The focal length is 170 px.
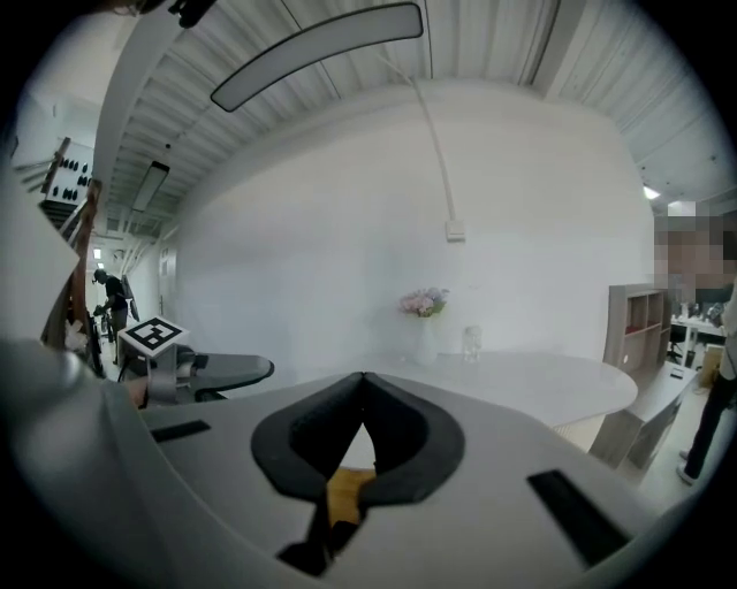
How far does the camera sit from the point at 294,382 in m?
1.005

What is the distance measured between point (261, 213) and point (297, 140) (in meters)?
0.627

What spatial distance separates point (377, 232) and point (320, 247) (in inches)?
12.91

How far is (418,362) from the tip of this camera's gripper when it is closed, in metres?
0.687

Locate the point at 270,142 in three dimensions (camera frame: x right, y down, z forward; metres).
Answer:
(-0.827, -1.293, 1.113)

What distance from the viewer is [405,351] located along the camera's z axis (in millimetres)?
810

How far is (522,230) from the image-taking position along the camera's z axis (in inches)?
25.59

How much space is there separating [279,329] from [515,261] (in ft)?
4.485

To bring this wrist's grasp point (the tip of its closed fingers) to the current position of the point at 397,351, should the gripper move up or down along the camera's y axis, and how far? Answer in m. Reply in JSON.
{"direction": "down", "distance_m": 0.246}

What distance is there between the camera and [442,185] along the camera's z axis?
2.488 ft

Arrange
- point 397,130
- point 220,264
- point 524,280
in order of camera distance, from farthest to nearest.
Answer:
point 220,264 > point 397,130 > point 524,280

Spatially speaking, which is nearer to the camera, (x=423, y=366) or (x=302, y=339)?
(x=423, y=366)

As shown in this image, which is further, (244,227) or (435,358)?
(244,227)

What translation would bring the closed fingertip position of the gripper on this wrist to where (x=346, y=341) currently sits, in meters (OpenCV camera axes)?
(-0.097, 0.214, 0.793)

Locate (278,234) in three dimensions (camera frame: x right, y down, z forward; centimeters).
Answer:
(-57.3, -37.3, 103.8)

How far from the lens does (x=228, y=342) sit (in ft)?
3.947

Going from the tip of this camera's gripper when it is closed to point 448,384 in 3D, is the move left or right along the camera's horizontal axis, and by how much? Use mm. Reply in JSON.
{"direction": "right", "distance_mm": 285}

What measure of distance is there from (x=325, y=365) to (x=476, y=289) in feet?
2.903

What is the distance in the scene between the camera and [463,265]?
2.428 ft

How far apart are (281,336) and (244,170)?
1.492 metres

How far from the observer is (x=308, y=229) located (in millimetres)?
971

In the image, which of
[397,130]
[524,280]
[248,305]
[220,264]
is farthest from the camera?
[220,264]

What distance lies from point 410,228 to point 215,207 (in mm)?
1849

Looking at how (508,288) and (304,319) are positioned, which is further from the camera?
(304,319)

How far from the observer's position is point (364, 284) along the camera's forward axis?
2.861 ft

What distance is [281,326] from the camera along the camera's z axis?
1025 millimetres

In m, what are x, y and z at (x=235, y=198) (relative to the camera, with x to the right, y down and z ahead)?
(-1.140, -0.813, 1.205)
